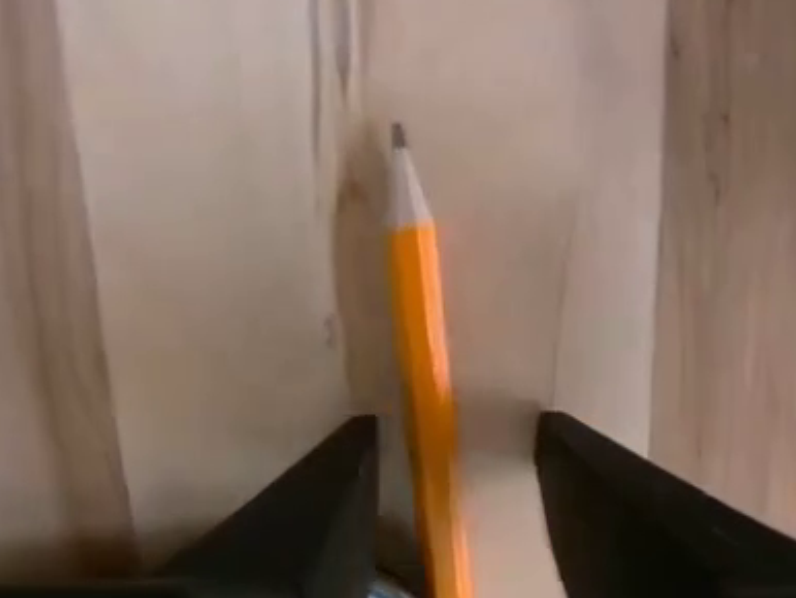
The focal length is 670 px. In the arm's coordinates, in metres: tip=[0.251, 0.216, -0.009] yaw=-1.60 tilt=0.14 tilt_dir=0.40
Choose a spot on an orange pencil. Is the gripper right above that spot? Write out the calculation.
Orange pencil: pixel (417, 347)
Going straight down, the gripper lands at: (469, 440)
Error right in the image ≈ -0.009 m
Error up in the image ≈ 0.018 m
Image right, in the arm's axes = (cos(yaw), sin(yaw)) = (cos(-1.60), sin(-1.60)) = (-0.029, -1.000)
Image up, in the arm's axes = (-sin(yaw), cos(yaw)) = (1.000, -0.029)
Move = error right * image right + error up * image up = -0.009 * (-0.029, -1.000) + 0.018 * (1.000, -0.029) = (0.018, 0.008) m
New position = tip + move = (0.251, 0.216) + (0.018, 0.008) = (0.269, 0.224) m
Length of the move = sqrt(0.018^2 + 0.008^2) = 0.01970 m
Lined up (within 0.02 m)? 0.01970 < 0.02, so yes
